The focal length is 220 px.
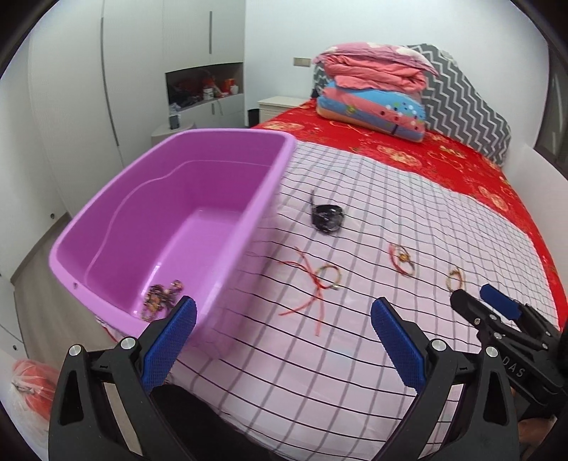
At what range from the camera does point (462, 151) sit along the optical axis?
3.672ft

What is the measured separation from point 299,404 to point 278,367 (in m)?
0.06

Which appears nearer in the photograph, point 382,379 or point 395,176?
point 382,379

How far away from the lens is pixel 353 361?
0.871 feet

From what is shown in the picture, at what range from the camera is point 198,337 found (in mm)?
124

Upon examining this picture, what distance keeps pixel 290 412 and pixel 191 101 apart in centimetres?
219.2

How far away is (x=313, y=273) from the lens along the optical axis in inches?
14.44

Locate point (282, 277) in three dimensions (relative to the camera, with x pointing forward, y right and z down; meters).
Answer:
(0.357, -0.004, 0.068)

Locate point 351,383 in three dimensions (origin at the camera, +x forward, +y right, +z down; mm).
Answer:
(241, 92, 202)

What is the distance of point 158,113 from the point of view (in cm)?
122.2

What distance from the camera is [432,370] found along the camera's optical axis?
2.01 inches

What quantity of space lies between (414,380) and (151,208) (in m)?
0.41

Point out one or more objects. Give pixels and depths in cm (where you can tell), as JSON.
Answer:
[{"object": "red-and-gold bracelet", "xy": [403, 258]}, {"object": "purple plastic bin", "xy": [199, 149], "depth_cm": 38.5}, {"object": "black watch", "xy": [327, 217], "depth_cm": 42.2}, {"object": "red bedspread", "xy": [443, 156], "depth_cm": 95.4}, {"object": "gold braided bracelet", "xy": [454, 275]}]

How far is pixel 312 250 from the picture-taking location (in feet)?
1.33

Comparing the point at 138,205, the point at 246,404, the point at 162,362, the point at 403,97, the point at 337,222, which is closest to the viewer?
the point at 162,362

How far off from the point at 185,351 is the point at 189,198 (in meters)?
0.31

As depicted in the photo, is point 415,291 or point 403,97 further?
point 403,97

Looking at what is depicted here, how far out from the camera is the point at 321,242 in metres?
0.42
